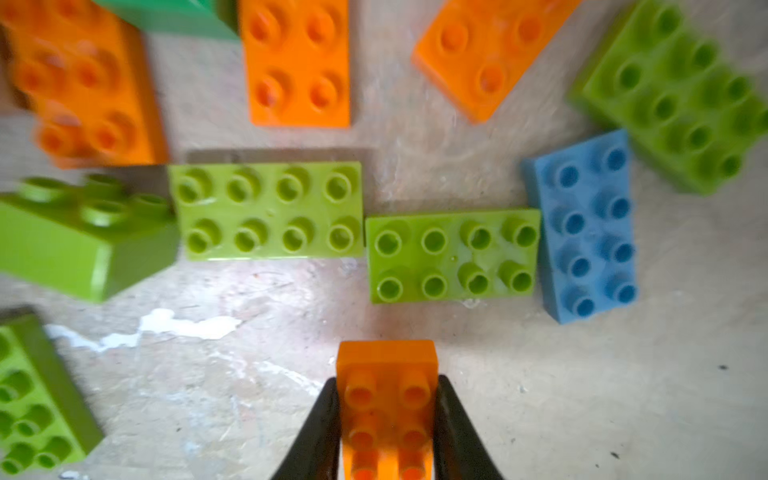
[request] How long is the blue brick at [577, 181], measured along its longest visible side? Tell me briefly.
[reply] Roughly 6.2 cm.
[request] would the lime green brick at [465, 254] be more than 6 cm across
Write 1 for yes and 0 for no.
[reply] 0
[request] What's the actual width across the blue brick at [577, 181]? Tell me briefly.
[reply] Close to 3.3 cm.
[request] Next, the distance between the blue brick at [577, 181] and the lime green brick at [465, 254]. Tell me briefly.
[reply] Just about 4.3 cm.
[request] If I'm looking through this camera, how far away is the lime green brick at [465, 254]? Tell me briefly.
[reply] The depth is 10.0 cm.
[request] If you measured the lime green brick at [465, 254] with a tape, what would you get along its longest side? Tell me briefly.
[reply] Roughly 6.2 cm.
